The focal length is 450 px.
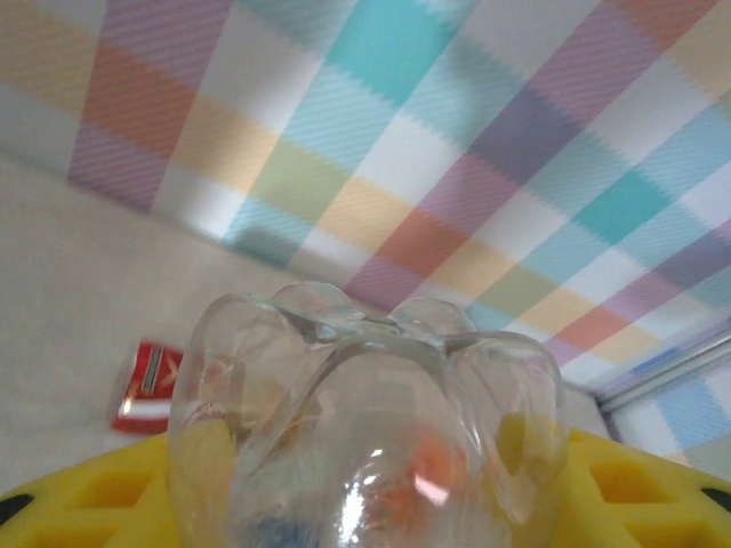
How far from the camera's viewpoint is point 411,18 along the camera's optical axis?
0.387 metres

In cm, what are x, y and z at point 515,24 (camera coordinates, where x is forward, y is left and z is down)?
(39.3, -13.9, -22.2)

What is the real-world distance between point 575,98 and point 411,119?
163 mm

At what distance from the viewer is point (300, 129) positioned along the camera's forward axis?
456 millimetres

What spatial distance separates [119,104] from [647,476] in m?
0.495

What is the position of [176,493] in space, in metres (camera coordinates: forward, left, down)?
(0.065, 0.027, 0.032)

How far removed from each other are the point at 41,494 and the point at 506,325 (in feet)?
2.281

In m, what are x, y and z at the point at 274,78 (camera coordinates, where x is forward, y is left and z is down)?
(0.418, 0.079, -0.185)

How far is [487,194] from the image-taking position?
1.710ft

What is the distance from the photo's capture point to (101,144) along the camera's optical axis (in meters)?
0.457

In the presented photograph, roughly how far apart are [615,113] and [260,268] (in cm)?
43.0

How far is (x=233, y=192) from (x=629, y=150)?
440mm

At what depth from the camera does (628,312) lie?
0.690 metres

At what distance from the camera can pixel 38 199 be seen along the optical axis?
44.7cm

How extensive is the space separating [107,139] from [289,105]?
0.191m

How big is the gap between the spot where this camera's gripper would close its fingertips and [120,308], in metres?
0.403

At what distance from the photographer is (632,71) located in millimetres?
426

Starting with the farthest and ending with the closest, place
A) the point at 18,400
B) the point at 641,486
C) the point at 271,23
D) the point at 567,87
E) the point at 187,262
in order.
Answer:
the point at 187,262 → the point at 567,87 → the point at 271,23 → the point at 18,400 → the point at 641,486

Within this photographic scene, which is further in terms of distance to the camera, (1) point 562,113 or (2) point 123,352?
(1) point 562,113

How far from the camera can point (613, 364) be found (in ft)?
2.615

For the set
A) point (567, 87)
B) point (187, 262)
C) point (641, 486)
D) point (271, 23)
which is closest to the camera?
point (641, 486)

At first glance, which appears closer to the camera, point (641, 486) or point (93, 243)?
point (641, 486)

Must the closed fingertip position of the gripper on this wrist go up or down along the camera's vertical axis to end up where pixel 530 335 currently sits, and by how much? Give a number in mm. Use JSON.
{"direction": "down", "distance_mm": 61}

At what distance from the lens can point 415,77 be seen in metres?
0.423

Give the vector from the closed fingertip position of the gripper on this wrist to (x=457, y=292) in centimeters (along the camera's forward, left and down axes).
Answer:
(54.6, -13.9, -1.1)

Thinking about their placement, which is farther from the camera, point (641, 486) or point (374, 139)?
point (374, 139)

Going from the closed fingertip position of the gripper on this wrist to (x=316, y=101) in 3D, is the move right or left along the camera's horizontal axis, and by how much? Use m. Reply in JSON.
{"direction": "left", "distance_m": 0.042}
